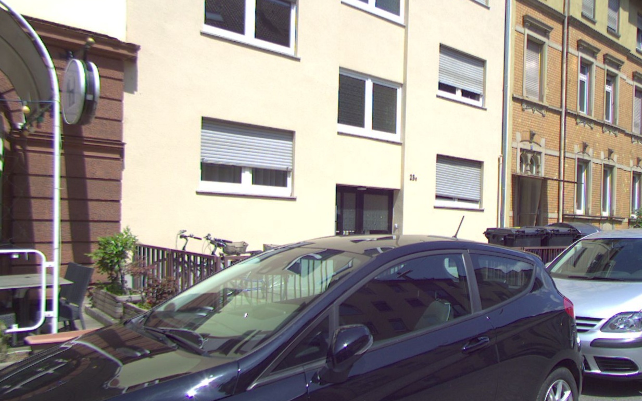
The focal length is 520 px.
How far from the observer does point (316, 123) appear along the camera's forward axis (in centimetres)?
1085

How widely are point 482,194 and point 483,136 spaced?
1531 millimetres

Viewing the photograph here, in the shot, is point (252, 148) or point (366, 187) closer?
point (252, 148)

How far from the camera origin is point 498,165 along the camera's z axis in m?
14.4

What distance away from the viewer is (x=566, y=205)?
16.4m

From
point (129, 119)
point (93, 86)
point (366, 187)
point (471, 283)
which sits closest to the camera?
point (471, 283)

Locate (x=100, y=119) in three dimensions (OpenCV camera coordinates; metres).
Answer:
(-3.36, -1.18, 8.35)

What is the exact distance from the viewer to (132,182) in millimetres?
8755

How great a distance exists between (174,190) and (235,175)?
1.39 m

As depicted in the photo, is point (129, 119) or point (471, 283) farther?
point (129, 119)

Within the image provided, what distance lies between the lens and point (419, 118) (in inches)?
495

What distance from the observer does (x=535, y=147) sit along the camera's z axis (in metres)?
15.5

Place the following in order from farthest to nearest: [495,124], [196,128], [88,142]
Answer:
[495,124], [196,128], [88,142]

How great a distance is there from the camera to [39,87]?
7.90 metres

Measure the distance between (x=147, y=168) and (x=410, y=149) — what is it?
6149mm

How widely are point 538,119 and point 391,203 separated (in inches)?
255

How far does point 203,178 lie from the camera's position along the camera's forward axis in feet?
32.2

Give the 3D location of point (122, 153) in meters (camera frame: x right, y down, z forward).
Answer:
(-3.12, -0.71, 8.58)

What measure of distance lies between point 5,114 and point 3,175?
82 centimetres

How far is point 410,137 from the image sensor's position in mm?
12388

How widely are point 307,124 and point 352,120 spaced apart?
370 centimetres

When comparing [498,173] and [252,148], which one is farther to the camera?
[498,173]

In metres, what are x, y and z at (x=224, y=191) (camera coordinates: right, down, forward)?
(-1.73, -0.16, 9.65)
